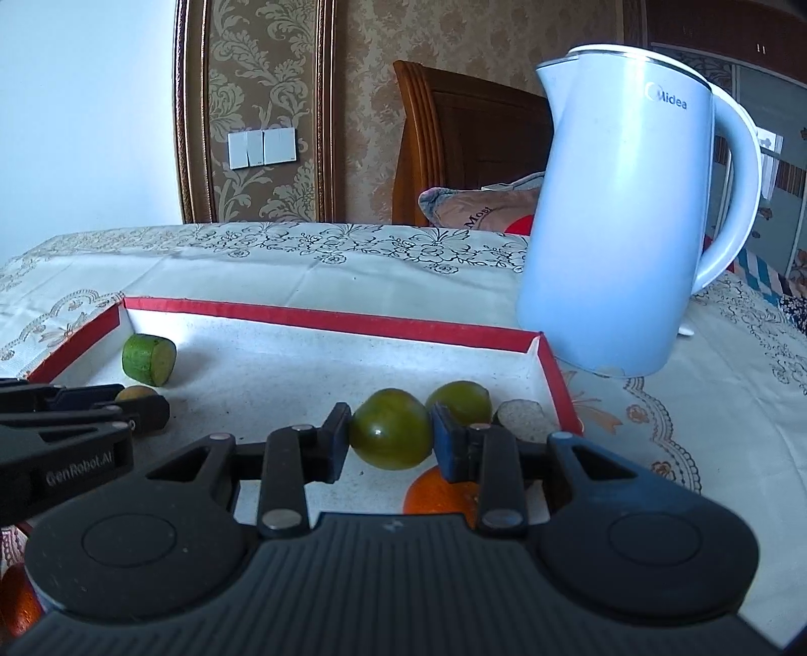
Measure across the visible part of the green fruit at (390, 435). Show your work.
Physical span ~ 2.9 cm
Edges: (390, 388), (390, 469)
Apparent span = 469 - 388 = 81 px
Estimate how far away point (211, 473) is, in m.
0.07
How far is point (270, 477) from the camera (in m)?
0.07
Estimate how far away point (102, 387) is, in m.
0.16
